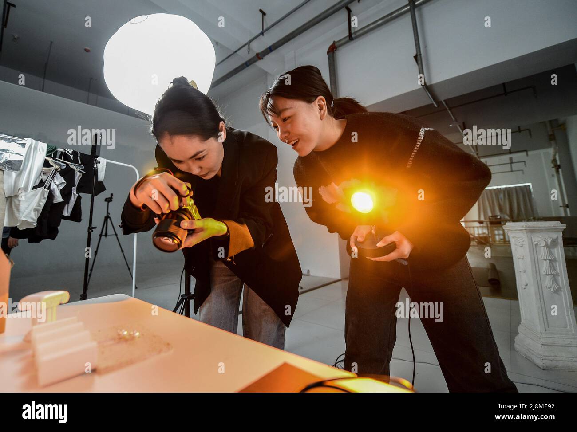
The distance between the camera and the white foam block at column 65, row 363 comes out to six hundred fifty-six millimetres.
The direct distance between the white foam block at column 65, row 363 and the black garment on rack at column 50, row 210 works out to two thousand three hundred sixty-two millimetres.
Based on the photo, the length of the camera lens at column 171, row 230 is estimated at one hundred twenty-one millimetres.
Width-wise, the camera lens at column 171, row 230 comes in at seventy-eight millimetres.
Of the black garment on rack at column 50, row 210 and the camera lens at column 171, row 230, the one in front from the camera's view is the camera lens.
